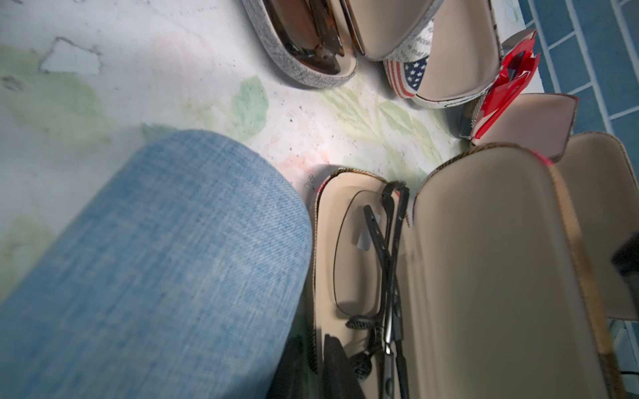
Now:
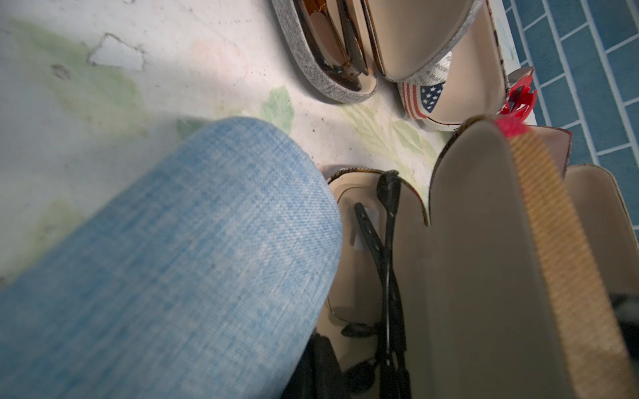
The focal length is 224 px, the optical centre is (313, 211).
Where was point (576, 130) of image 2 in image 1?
[586, 93]
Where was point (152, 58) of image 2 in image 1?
[109, 60]
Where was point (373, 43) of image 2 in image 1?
[348, 19]
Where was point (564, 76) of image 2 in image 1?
[574, 34]
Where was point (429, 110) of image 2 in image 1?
[415, 87]
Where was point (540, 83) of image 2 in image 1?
[548, 44]
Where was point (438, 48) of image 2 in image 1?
[416, 19]
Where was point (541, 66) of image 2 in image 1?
[549, 25]
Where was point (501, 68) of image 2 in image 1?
[494, 34]
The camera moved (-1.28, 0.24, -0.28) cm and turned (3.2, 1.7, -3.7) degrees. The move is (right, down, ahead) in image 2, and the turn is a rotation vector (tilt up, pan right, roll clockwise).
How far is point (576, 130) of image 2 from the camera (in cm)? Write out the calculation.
Match in image 1: (586, 93)
Lens distortion: small, but non-square pixels can throw off triangulation
Estimated depth ≈ 41.3 cm
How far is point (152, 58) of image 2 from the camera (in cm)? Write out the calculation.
Match in image 1: (109, 60)
Lens distortion: small, but non-square pixels can throw off triangulation
Estimated depth ≈ 8.8 cm
